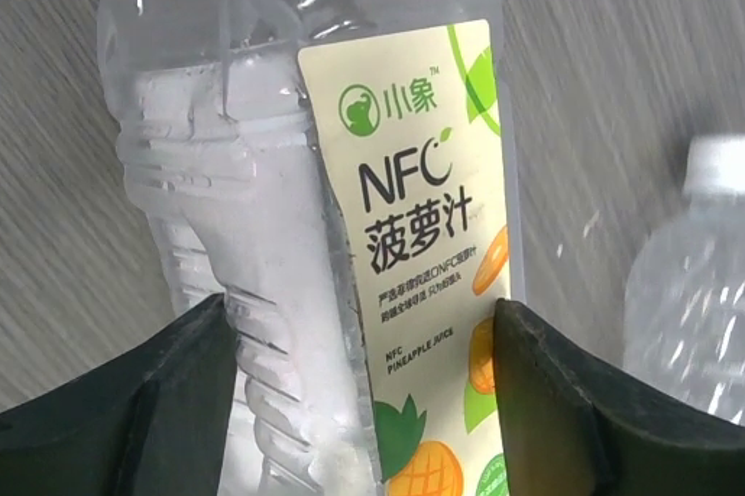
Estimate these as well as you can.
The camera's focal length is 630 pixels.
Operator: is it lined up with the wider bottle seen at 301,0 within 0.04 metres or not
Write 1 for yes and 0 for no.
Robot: 0
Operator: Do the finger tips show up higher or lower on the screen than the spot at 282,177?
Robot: lower
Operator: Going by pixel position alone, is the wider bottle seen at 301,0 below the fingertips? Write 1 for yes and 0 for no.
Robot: 0
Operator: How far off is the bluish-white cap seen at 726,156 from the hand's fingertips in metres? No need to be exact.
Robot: 0.17 metres
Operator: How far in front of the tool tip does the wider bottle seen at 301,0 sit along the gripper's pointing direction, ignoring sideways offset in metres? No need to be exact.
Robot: 0.02 metres
